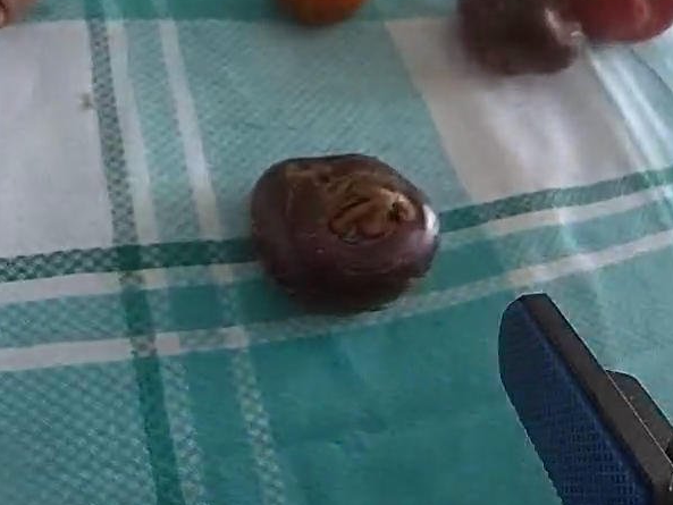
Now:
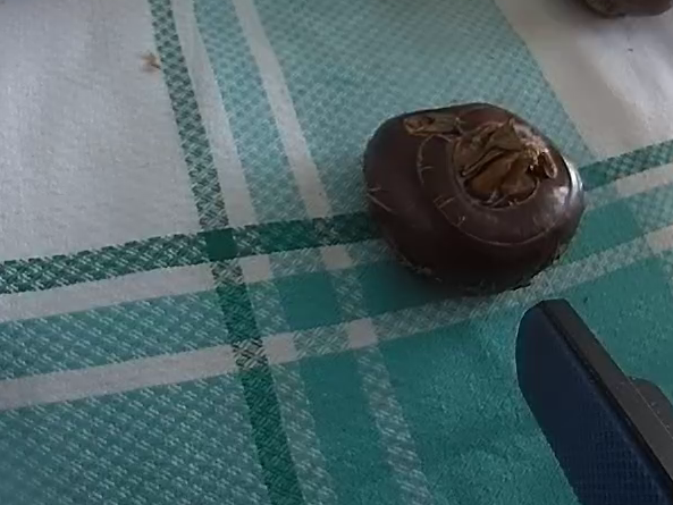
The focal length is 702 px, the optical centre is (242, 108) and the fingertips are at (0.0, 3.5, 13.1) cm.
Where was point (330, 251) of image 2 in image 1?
[218, 268]
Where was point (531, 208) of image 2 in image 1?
[385, 246]
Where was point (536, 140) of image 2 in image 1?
[397, 189]
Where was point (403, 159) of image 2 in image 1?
[278, 198]
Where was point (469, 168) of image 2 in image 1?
[332, 210]
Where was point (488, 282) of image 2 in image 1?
[347, 303]
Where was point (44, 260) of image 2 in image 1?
out of view
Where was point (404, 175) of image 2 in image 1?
[277, 212]
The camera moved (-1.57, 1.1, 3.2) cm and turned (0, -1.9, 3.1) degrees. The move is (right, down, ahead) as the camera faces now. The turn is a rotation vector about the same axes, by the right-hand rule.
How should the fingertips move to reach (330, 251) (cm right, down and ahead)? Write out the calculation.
In image 1: (218, 268)
Lens distortion: small
Corrected for the turn = (218, 268) rotated by (0, 1.9, -3.1) degrees = (250, 268)
Parallax in x = 250 - 330 = -80 px
Pixels from centre = 250 - 242 = 8 px
Depth = (focal length * move right - pixels from centre * move ahead) / parallax = (702 * (-1.57) - 8 * 3.2) / (-80) = (-1102.14 - 25.6) / (-80) = -1127.74 / (-80) = 14.1 cm
Right of the camera = (x - centre x) * depth / focal length = (330 - 242) * 14.1 / 702 = 1.8 cm
Down from the camera = (y - centre y) * depth / focal length = (251 - 108) * 14.1 / 702 = 2.9 cm
From the fingertips = (right, down, depth) - fingertips = (1.8, 2.9, 14.1) - (0.0, 3.5, 13.1) = (1.8, -0.6, 1.0) cm
If I closed now, would that point be between the fingertips? maybe
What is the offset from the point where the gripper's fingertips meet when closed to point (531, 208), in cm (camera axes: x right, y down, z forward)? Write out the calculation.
In image 1: (385, 246)
Lens distortion: too large to triangulate
Estimated depth ≈ 12.4 cm
Right of the camera ≈ 5.5 cm
Down from the camera ≈ 1.9 cm
From the fingertips = (right, down, depth) - fingertips = (5.5, 1.9, 12.4) - (0.0, 3.5, 13.1) = (5.5, -1.6, -0.7) cm
If I closed now, would that point be between the fingertips? no
